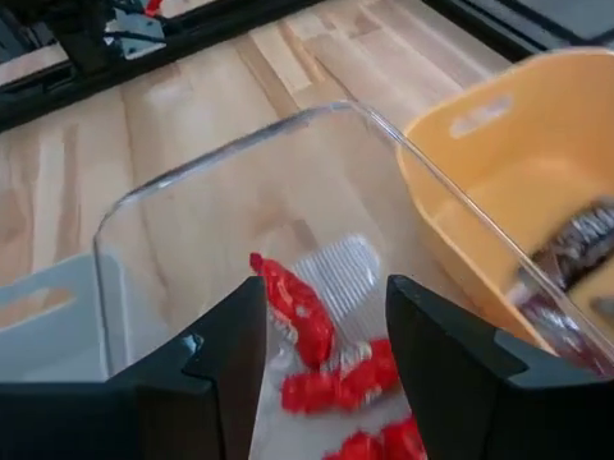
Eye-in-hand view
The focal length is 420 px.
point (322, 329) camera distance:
0.228 meters
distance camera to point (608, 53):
0.234 meters
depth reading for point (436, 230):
0.223 meters
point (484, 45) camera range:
0.391 meters
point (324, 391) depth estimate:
0.212 meters
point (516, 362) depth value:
0.065 meters
